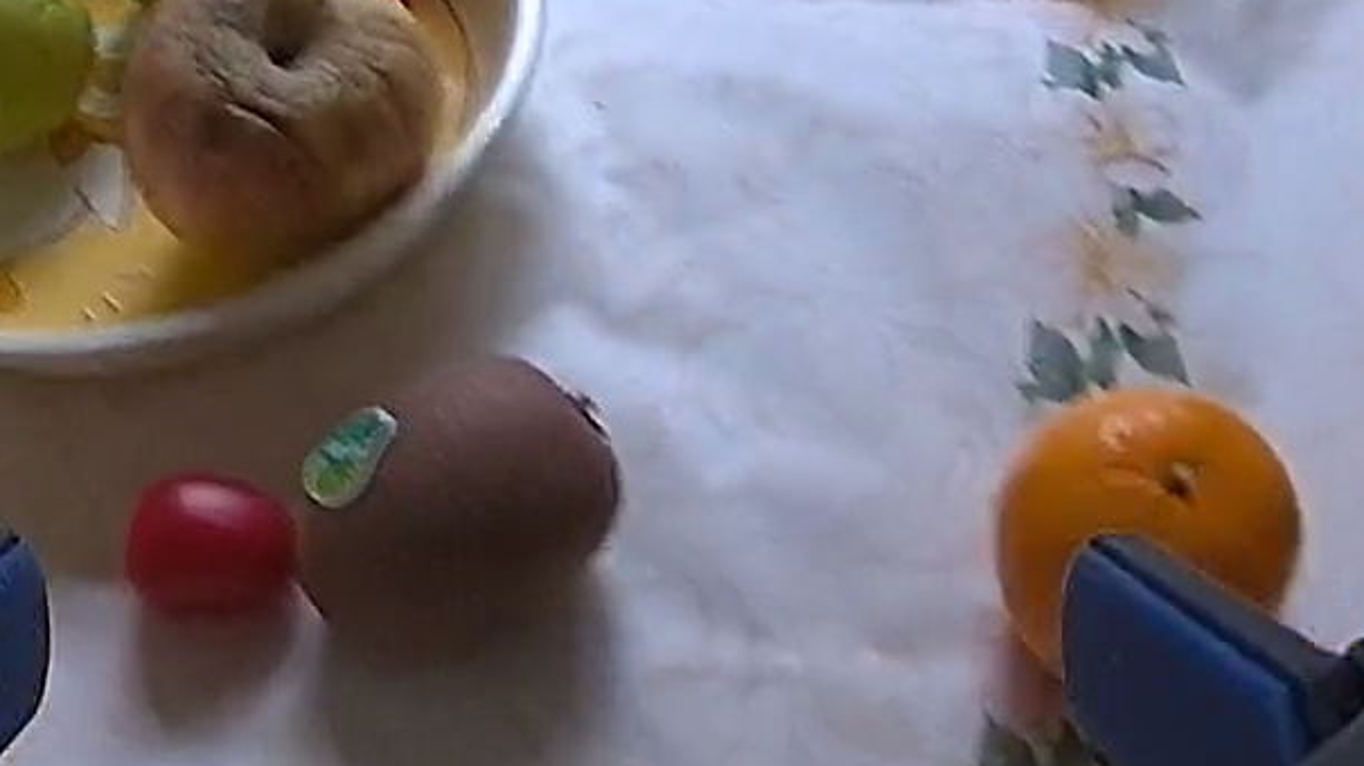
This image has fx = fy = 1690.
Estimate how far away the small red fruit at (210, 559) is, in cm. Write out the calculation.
Actual size: about 2.8 cm
Opposite edges: (210, 476), (210, 620)
Apparent size = 620 - 476 = 144 px
Distance from the camera = focal length * actual size / apparent size = 1690 * 2.8 / 144 = 32.9 cm
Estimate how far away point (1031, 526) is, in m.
0.284
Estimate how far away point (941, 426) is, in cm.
33.7
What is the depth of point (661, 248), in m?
0.381
